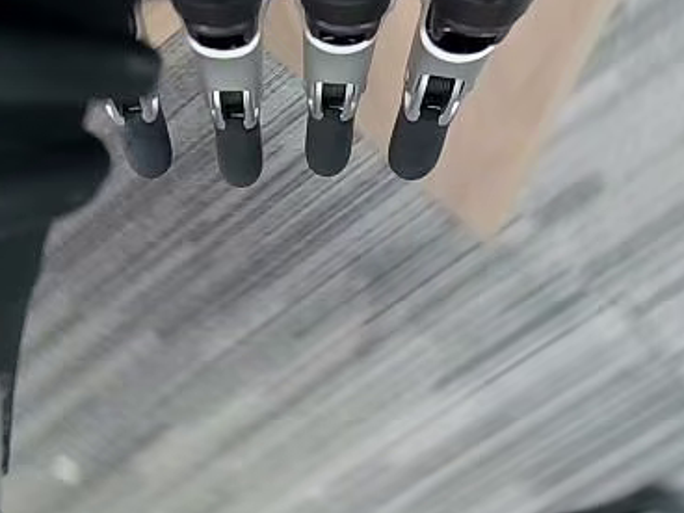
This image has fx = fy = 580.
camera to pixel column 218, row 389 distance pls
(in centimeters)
60.4 cm or so.

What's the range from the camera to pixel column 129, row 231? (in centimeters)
Maybe 63.7 cm.

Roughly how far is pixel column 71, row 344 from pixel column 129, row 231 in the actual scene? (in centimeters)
Approximately 14.7 cm.

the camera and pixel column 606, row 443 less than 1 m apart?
Yep

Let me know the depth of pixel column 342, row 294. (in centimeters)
About 61.2 cm.

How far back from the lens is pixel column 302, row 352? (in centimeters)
60.5 cm.

